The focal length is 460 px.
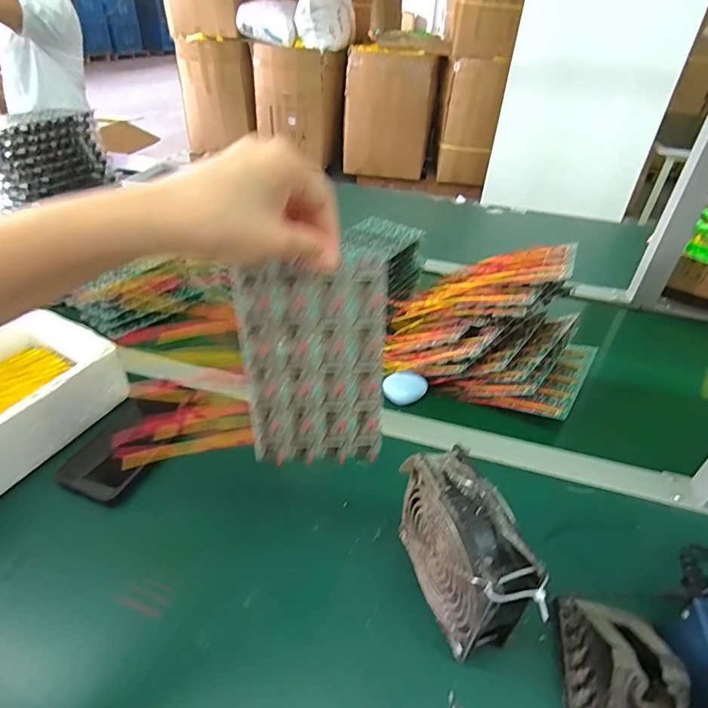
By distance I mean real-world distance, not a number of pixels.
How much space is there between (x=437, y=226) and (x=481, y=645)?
42.23 inches

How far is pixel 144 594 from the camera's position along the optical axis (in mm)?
400

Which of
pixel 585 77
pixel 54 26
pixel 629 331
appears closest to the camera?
pixel 629 331

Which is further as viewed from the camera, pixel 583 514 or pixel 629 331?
pixel 629 331

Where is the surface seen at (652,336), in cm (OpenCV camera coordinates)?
(59.5, -3.5, 91.3)

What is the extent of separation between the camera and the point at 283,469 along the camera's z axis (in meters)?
0.479

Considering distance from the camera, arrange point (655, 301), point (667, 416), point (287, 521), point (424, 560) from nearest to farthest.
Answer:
point (424, 560), point (287, 521), point (667, 416), point (655, 301)

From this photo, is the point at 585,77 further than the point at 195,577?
Yes

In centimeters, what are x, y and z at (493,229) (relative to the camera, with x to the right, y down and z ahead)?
(37.3, -33.3, 122.9)

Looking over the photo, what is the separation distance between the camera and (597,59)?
2.014 meters

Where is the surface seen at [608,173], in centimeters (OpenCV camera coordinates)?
(119.9, -85.1, 215.8)

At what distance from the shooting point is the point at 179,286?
29.28 inches

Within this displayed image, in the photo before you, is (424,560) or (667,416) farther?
(667,416)

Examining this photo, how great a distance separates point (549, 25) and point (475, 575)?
2.509 m

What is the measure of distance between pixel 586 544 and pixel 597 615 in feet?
0.297

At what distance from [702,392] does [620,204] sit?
1.666m

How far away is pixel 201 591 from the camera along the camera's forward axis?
403 mm

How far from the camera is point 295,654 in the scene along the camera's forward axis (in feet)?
1.242

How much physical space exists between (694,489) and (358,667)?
0.400m

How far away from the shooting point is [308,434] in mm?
372

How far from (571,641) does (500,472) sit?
0.182 metres

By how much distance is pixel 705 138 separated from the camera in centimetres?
67.1

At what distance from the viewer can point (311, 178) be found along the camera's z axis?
26.9cm
